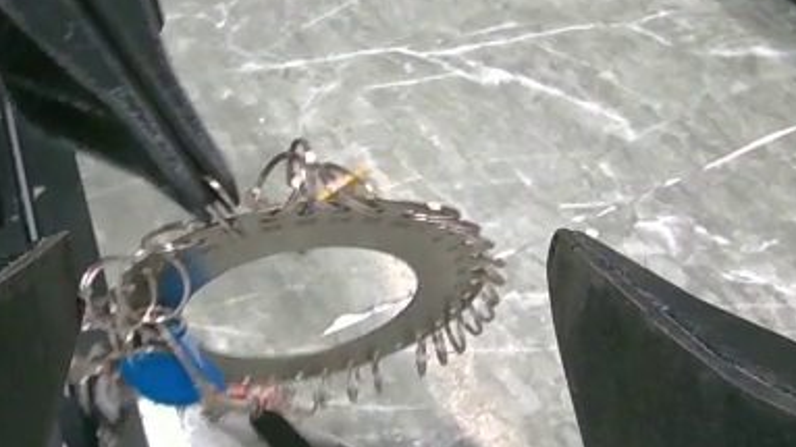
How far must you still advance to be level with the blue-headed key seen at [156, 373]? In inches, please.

It's 1.3 inches.

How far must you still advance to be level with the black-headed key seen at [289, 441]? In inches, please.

It's 2.4 inches.

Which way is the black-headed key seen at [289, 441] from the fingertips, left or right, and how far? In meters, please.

From here, 0.019 meters to the left.

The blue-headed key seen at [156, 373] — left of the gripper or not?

yep

